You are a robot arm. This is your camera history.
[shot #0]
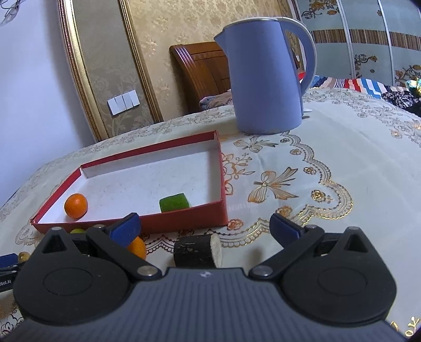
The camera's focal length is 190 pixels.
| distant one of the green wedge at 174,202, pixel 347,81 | pixel 347,81 |
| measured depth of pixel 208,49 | 124.5 centimeters |
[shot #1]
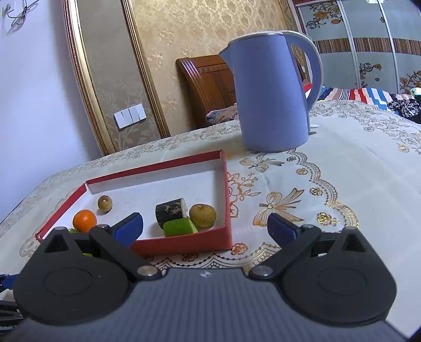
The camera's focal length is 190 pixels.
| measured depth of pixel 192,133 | 63.8 centimeters |
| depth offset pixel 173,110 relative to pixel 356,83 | -106.9 centimeters |
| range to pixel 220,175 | 32.5 centimeters |
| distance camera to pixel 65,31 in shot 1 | 65.7 centimeters |
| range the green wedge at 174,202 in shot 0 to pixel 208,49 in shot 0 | 136.8 centimeters |
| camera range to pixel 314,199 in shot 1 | 21.1 centimeters |
